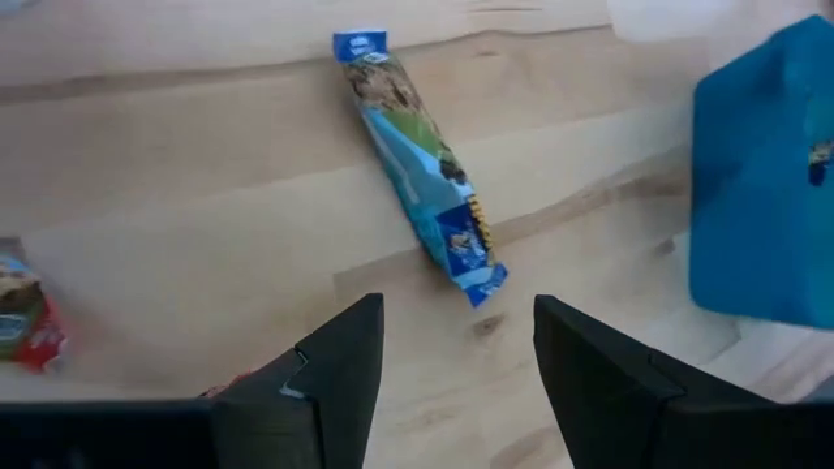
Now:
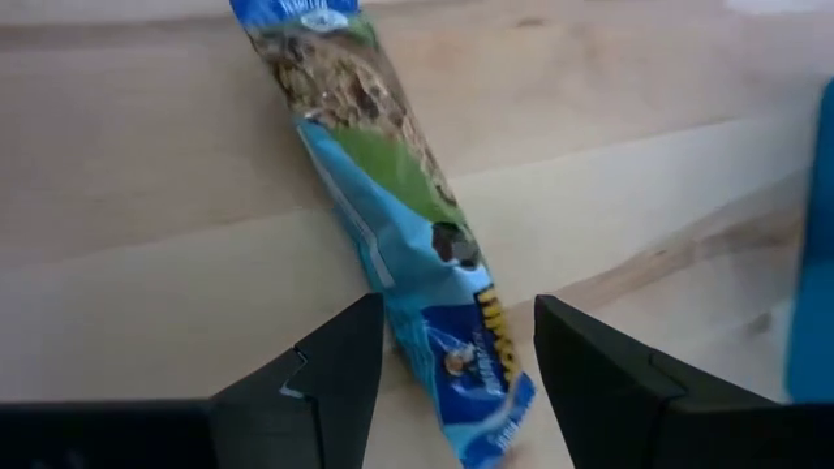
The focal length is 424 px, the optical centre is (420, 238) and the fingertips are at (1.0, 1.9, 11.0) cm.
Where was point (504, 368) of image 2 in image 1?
[485, 240]
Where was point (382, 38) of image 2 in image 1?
[404, 65]
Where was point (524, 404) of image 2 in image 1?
[500, 278]
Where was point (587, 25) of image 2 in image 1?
[524, 54]
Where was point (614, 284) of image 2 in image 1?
[555, 216]
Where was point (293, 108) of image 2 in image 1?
[362, 102]
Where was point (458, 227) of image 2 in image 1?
[453, 163]
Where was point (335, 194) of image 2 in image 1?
[383, 149]
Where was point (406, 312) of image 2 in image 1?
[426, 219]
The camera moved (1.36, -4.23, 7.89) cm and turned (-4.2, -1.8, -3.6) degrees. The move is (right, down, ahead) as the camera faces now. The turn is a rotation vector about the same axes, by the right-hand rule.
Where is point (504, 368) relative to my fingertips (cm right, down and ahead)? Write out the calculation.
Same point in image 1: (485, 240)
Lens distortion: small
With the camera's turn undone = (485, 240) rotated by (4.2, 1.8, 3.6) degrees = (500, 213)
Parallax in y = 213 − 368 = -155 px
Pixels from centre = 213 − 238 = -25 px
Depth = (focal length × move down − pixels from centre × move ahead) / parallax = (424 × (-4.23) − (-25) × 7.89) / (-155) = (-1793.52 − (-197.25)) / (-155) = -1596.27 / (-155) = 10.3 cm
Right of the camera = (x − centre x) × depth / focal length = (504 − 420) × 10.3 / 424 = 2.0 cm
Down from the camera = (y − centre y) × depth / focal length = (368 − 238) × 10.3 / 424 = 3.2 cm
From the fingertips = (right, down, depth) − fingertips = (2.0, 3.2, 10.3) − (1.0, 1.9, 11.0) = (1.0, 1.3, -0.7) cm
Between the fingers? yes
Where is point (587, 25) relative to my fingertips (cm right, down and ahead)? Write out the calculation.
Same point in image 1: (524, 54)
Lens distortion: small
With the camera's turn undone = (524, 54) rotated by (4.2, 1.8, 3.6) degrees = (555, 22)
Parallax in x = 555 − 587 = -32 px
Pixels from centre = 555 − 420 = 135 px
Depth = (focal length × move right − pixels from centre × move ahead) / parallax = (424 × 1.36 − 135 × 7.89) / (-32) = (576.64 − 1065.15) / (-32) = -488.51 / (-32) = 15.3 cm
Right of the camera = (x − centre x) × depth / focal length = (587 − 420) × 15.3 / 424 = 6.0 cm
Down from the camera = (y − centre y) × depth / focal length = (25 − 238) × 15.3 / 424 = -7.7 cm
From the fingertips = (right, down, depth) − fingertips = (6.0, -7.7, 15.3) − (1.0, 1.9, 11.0) = (5.0, -9.6, 4.3) cm
Between the fingers? no
